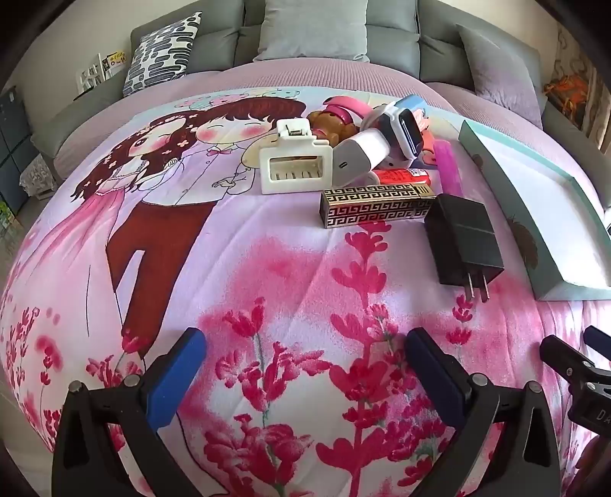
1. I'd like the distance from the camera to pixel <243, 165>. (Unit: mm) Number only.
189
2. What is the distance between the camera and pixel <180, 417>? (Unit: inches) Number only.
3
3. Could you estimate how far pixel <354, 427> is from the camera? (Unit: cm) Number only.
8
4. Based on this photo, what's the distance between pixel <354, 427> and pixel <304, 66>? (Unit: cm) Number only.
73
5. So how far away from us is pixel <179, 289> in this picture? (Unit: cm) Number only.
12
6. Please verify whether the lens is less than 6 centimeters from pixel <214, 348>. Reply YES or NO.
NO
